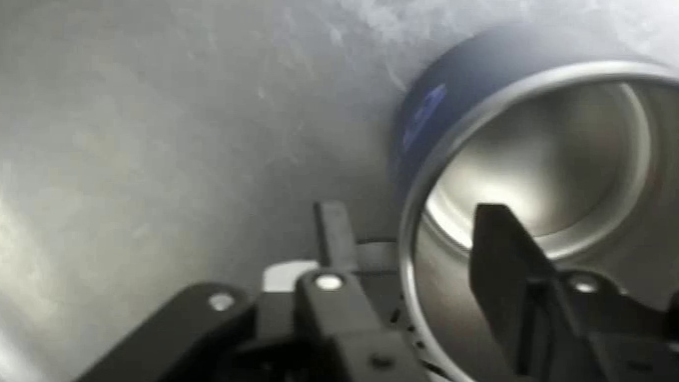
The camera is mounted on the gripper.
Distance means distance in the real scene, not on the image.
Measured point to point, the spot at pixel (x=33, y=227) and the spot at pixel (x=408, y=370) are 8 inches apart.
From the look of it, the spot at pixel (x=33, y=227) is 10 inches from the camera.
The direct distance between the spot at pixel (x=621, y=339) and the spot at pixel (x=253, y=356) works out to 2 inches.
Along the camera's viewing axis, the spot at pixel (x=652, y=101) is 9 inches out.
From the lens, the spot at pixel (x=408, y=370) is about 4 inches away.
The actual distance between the spot at pixel (x=668, y=7) and the spot at pixel (x=188, y=350) is close to 7 inches.
From the viewpoint of this photo, the spot at pixel (x=668, y=7) is 9 inches away.
